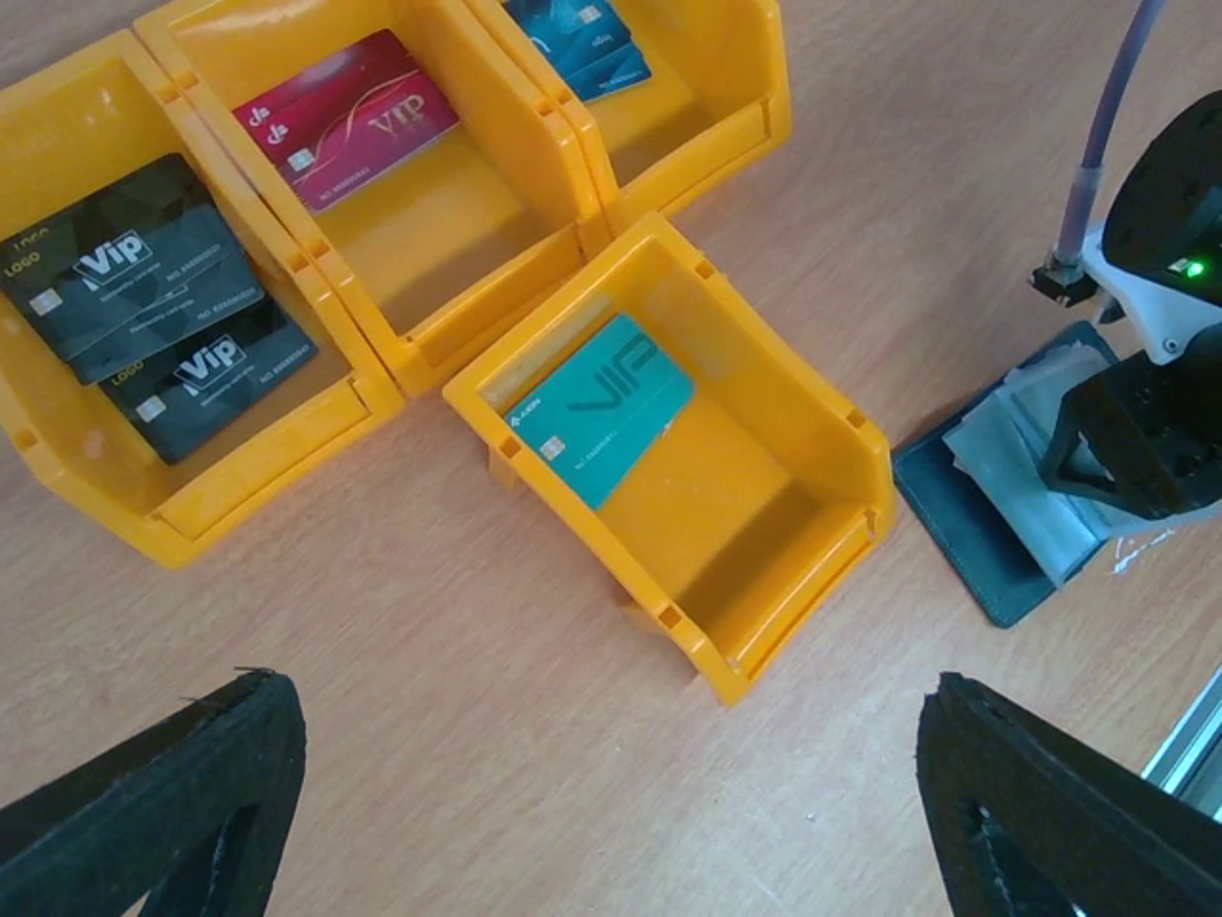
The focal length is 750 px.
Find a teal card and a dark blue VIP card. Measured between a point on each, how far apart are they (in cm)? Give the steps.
Teal card: pixel (617, 392), depth ≈ 37.2 cm
Dark blue VIP card: pixel (583, 37), depth ≈ 40.7 cm
Difference across the image ≈ 19.8 cm
Depth difference = 40.7 - 37.2 = 3.5 cm
Distance = √(difference across the image² + depth difference²) = √(19.8² + 3.5²) = 20.1 cm
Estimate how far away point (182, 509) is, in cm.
29.8
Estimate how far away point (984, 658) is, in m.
0.38
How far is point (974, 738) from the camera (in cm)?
8.6
